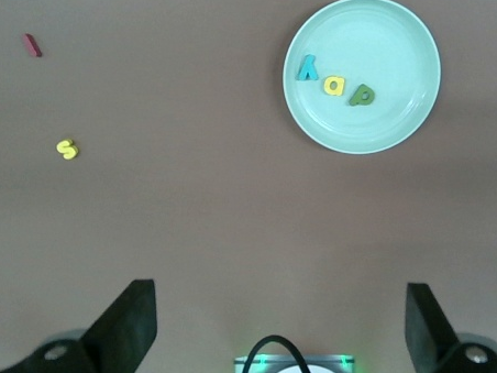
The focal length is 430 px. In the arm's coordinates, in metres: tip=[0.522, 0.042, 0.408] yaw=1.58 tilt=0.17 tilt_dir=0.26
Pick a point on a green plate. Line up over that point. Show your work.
Green plate: at (389, 36)
Spot straight below the gripper: (287, 99)
Offset right in the picture ≈ 0.130 m
Offset up in the picture ≈ 0.074 m
Picture right, in the arm's axes = (cos(yaw), sin(yaw)) = (cos(1.58), sin(1.58)) = (-0.009, 1.000)
Picture up, in the arm's axes = (-sin(yaw), cos(yaw)) = (-1.000, -0.009)
Move = offset right · picture right + offset up · picture up = 0.130 · (-0.009, 1.000) + 0.074 · (-1.000, -0.009) = (-0.075, 0.129) m
Goal = tip + move = (0.522, 0.042) + (-0.075, 0.129) = (0.447, 0.171) m
Distance to move = √((-0.075)² + 0.129²) = 0.149 m
Already lined up (within 0.02 m)? 0.149 ≥ 0.02, so no
